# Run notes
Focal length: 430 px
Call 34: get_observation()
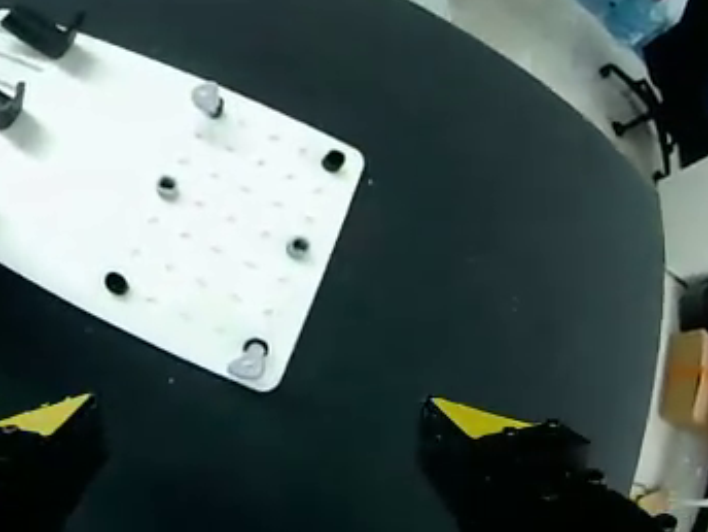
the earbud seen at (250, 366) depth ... 19.1 cm
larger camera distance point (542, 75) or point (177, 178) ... point (542, 75)
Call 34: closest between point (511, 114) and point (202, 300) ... point (202, 300)
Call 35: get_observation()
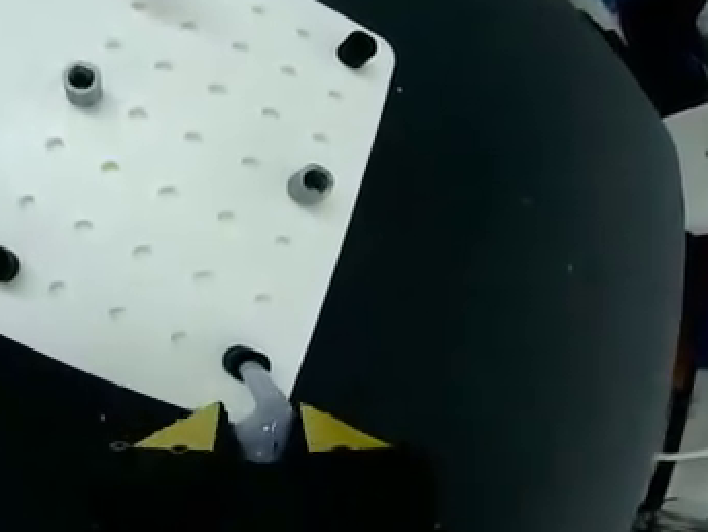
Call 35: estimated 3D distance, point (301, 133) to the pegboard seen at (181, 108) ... 4.2 cm
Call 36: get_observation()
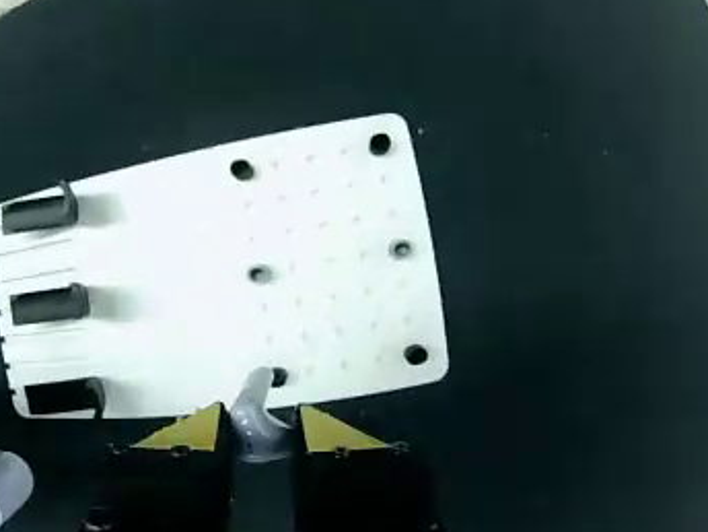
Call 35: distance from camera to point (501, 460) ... 19.6 cm
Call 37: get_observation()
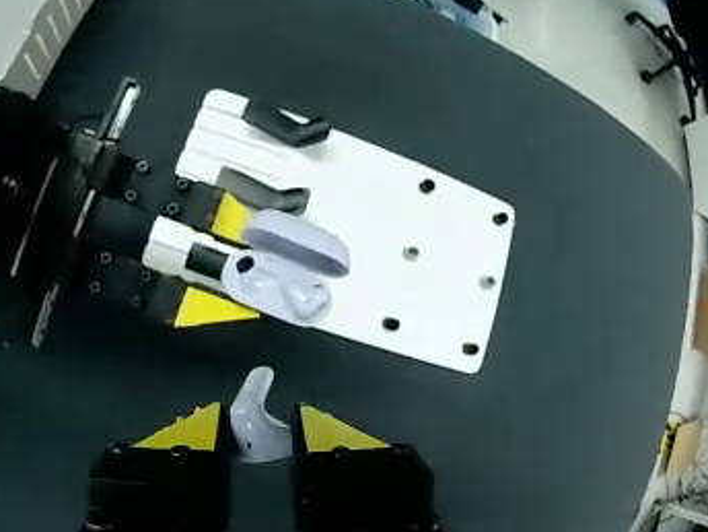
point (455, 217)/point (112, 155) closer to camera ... point (112, 155)
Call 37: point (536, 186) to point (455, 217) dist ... 11.6 cm
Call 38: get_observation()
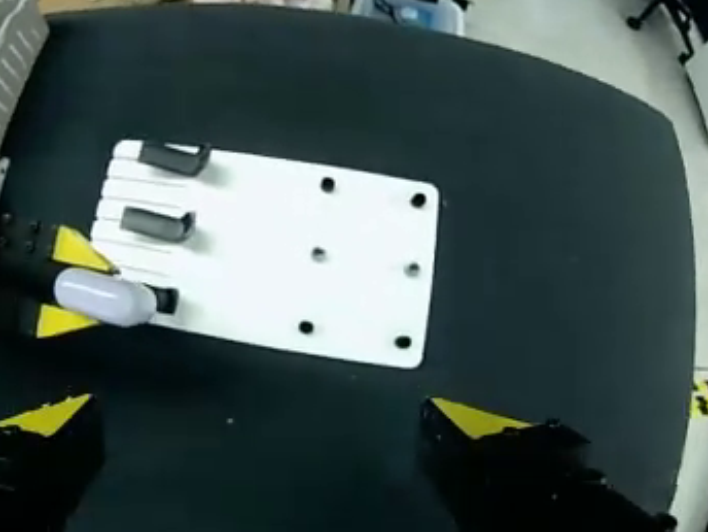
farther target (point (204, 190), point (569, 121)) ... point (569, 121)
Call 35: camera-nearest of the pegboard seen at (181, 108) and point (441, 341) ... the pegboard seen at (181, 108)
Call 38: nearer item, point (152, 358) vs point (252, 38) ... point (152, 358)
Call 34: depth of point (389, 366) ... 25.9 cm
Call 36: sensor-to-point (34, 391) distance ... 20.9 cm
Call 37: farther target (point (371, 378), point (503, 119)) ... point (503, 119)
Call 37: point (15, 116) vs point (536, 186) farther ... point (536, 186)
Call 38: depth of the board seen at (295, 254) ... 35.4 cm
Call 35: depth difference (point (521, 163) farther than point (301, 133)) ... 7.0 cm
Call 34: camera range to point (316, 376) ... 24.1 cm
